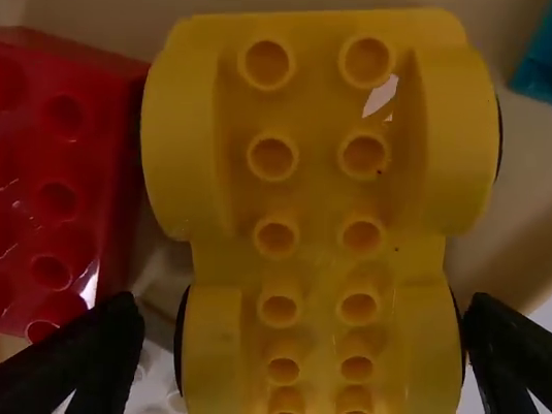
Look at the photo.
Q1. For the tool to point directly at the red block at pixel (49,182), does it move up or down in the camera picture? Reply in plain English.
A1. Go up to aim at the red block at pixel (49,182).

Q2. How far to the left or right of where the gripper is pointing is the red block at pixel (49,182), in centimetres? Reply in plain English.
A2. Should be 4.7 cm to the left.

